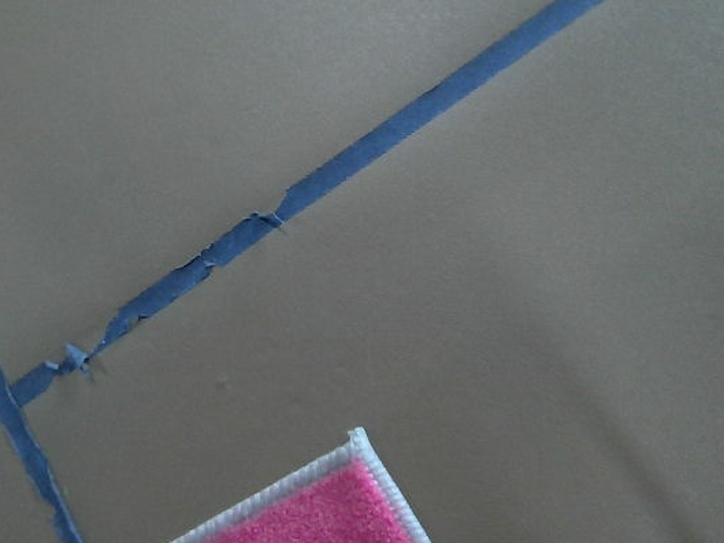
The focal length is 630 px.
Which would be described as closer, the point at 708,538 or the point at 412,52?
the point at 708,538

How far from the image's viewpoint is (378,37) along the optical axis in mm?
239

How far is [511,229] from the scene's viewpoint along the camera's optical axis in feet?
0.734

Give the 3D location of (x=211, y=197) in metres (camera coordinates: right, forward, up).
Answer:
(-0.058, 0.242, 0.029)

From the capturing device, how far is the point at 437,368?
0.222 m

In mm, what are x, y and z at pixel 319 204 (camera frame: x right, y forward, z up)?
(-16, 235, 25)

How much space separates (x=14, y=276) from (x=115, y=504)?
10.0cm

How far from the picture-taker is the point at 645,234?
0.711ft

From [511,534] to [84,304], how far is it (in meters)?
0.179

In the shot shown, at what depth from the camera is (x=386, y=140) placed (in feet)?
0.768

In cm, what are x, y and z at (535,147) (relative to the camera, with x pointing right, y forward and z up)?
(6.1, 22.6, 4.4)

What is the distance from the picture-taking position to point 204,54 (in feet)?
0.820

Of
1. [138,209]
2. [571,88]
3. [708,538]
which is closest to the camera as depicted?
[708,538]

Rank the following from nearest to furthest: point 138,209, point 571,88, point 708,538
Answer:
point 708,538
point 571,88
point 138,209

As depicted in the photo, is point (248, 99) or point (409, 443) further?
point (248, 99)

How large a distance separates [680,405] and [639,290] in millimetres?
39

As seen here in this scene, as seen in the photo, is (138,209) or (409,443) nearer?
(409,443)

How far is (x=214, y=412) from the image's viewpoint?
0.232 meters

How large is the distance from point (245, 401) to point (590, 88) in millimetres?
166

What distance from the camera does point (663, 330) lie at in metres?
0.213

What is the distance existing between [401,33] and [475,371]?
0.418 feet

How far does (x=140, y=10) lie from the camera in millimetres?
257

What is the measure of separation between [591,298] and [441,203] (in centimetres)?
6.1
